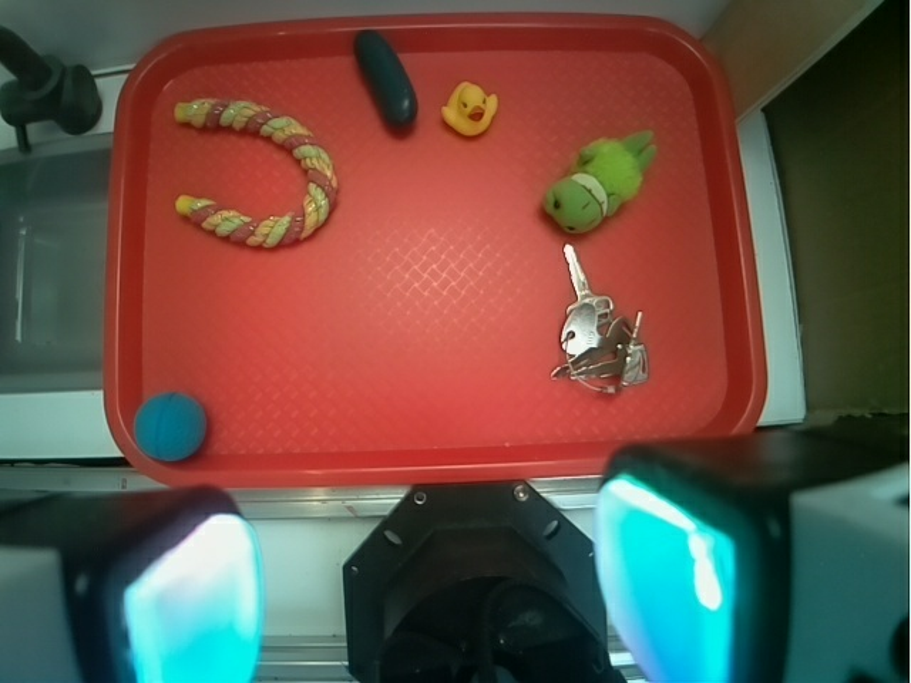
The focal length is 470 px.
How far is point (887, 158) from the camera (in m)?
0.226
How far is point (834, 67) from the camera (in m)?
0.249
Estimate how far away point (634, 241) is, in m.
0.307
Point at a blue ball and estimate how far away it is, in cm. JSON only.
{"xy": [171, 426], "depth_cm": 27.2}
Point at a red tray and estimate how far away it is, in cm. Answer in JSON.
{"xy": [429, 426], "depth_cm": 29.6}
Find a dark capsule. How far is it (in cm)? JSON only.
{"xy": [385, 80], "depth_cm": 29.2}
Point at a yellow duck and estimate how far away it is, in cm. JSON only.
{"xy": [470, 110], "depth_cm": 29.3}
